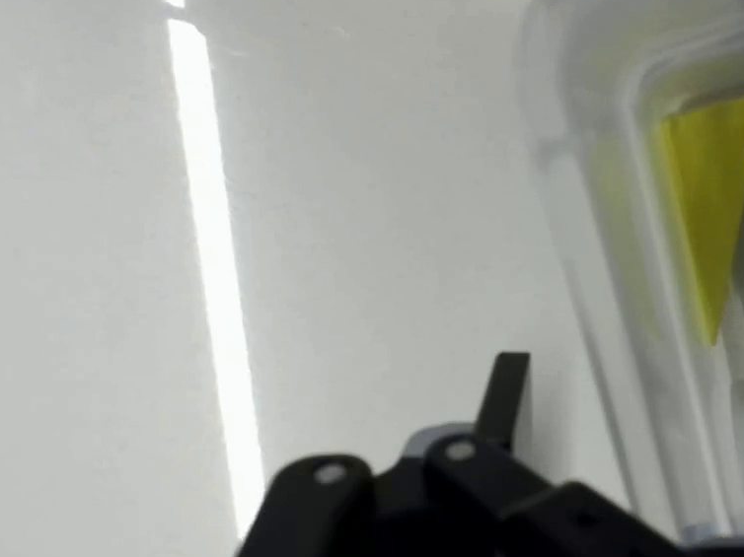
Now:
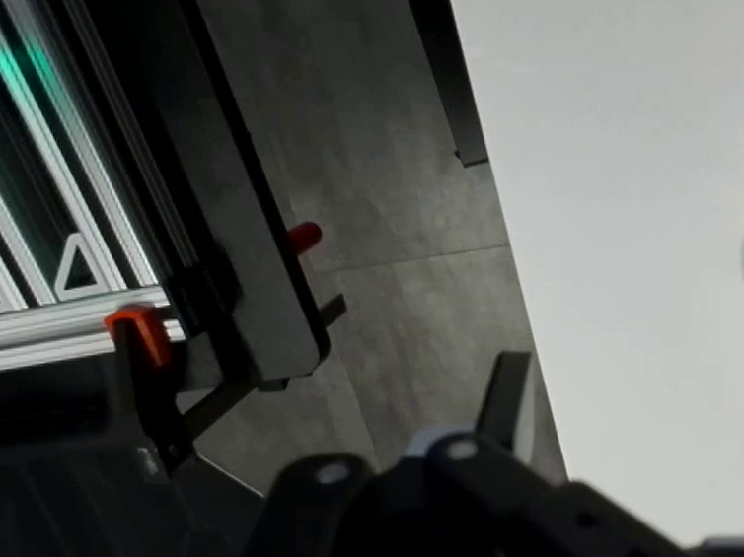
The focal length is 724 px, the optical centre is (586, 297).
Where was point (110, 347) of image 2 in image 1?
out of view
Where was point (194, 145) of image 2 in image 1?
out of view
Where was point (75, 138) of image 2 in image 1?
out of view
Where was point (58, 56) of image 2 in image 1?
out of view
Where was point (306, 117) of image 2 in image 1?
hidden
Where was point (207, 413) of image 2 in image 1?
out of view
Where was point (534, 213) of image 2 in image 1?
out of view
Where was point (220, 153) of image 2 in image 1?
out of view
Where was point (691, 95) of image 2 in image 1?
out of view
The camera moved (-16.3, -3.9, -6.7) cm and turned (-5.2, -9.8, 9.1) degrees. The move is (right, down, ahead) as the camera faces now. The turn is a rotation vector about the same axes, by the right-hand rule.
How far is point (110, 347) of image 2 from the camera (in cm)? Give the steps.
Match in image 1: out of view, so can't triangulate
Depth by eye ≈ 43.9 cm
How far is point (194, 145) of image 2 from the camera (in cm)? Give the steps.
Match in image 1: out of view, so can't triangulate
Depth by eye ≈ 43.2 cm
